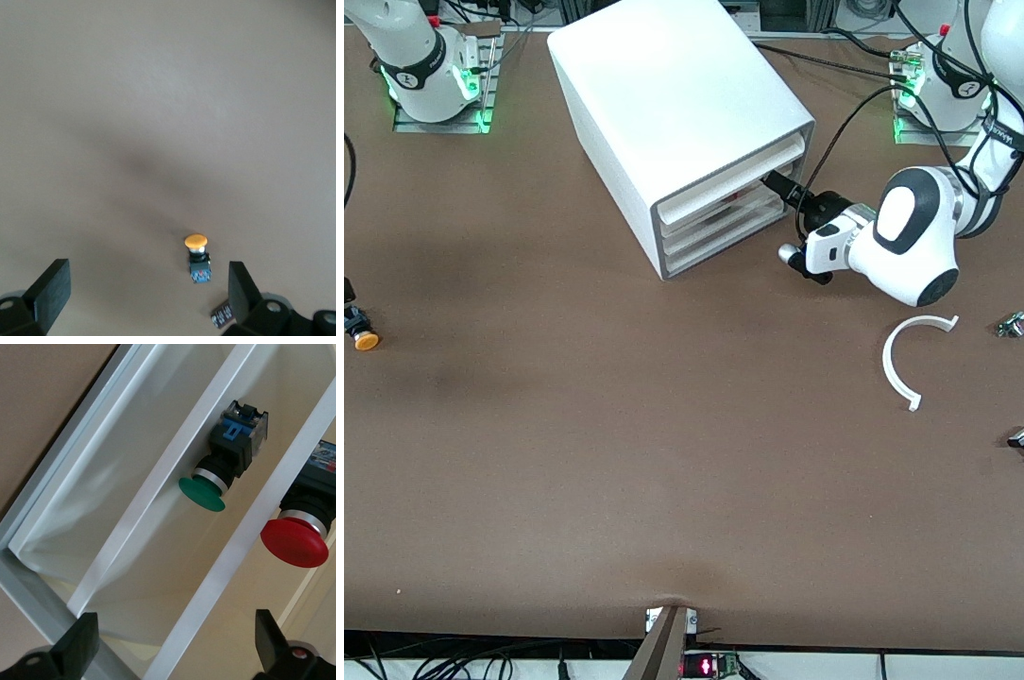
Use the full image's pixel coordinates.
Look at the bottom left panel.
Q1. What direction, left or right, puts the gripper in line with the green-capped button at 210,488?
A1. right

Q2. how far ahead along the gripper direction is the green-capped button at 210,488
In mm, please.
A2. about 31 mm

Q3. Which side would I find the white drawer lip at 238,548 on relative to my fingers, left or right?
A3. right

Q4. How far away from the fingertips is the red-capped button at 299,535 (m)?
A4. about 0.086 m

